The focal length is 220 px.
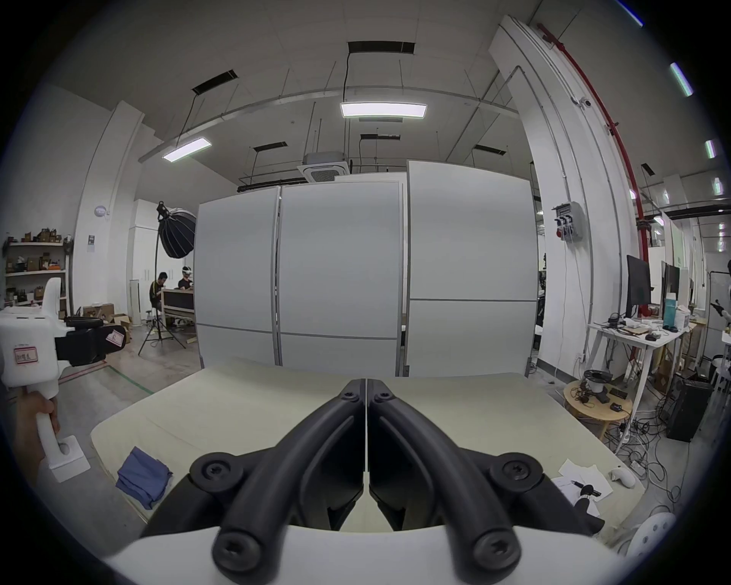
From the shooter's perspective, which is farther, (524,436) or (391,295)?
(391,295)

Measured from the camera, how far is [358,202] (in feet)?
5.131

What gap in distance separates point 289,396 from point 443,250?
1395mm

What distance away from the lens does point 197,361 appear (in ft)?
6.921

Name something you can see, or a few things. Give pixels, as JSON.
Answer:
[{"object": "shirt", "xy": [144, 477]}]

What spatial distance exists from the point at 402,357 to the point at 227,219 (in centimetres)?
192.9

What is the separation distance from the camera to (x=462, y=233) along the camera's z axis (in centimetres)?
152.1

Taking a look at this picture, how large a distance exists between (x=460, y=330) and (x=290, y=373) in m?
1.260

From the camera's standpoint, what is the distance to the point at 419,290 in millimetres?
1563

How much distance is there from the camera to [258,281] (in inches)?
64.69

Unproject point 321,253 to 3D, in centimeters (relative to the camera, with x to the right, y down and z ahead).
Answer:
(-33.2, -30.0, 160.6)

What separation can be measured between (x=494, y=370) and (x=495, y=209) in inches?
52.98

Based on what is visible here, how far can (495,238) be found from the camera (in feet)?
4.943

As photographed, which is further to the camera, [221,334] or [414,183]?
[221,334]

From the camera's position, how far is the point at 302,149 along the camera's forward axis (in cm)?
621.7

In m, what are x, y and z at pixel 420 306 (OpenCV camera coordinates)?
(0.406, 0.102, 1.569)

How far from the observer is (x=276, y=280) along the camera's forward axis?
1.648 metres

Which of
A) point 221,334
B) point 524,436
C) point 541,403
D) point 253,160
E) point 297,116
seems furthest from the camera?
point 253,160
